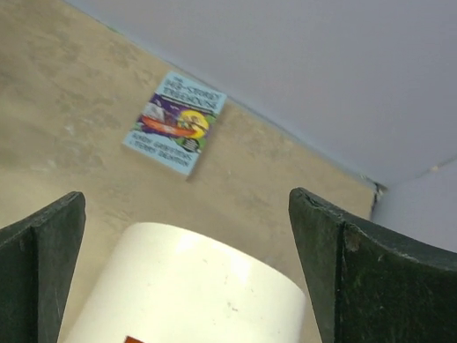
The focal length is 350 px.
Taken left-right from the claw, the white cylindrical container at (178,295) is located 0.7cm to the left.
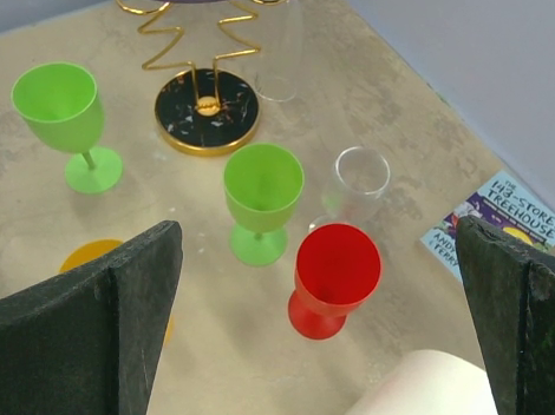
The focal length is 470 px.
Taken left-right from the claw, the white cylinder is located 8.5cm to the right.
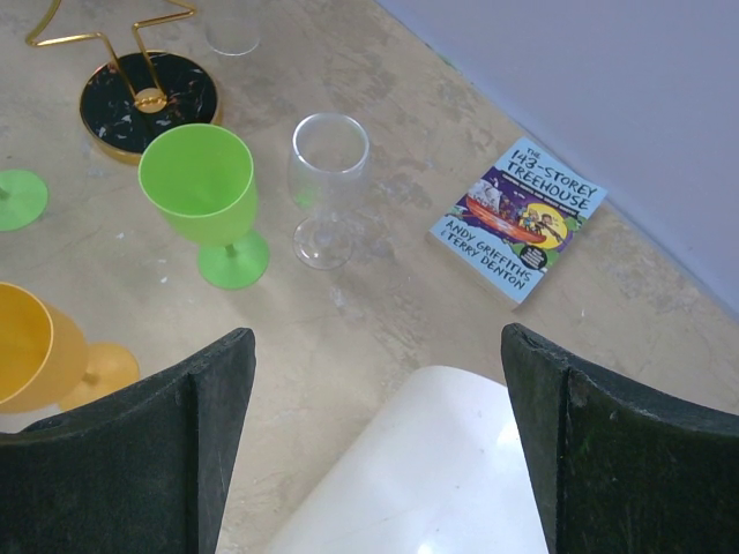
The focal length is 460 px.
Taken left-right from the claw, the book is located 17.1cm to the right.
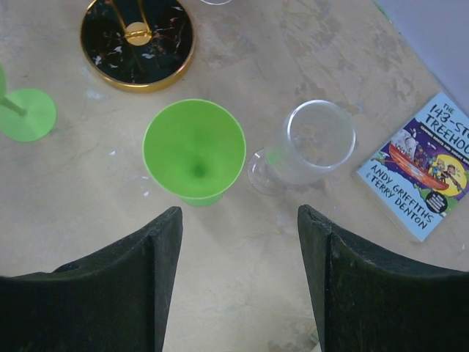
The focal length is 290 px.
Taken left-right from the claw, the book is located 25.5cm to the right.
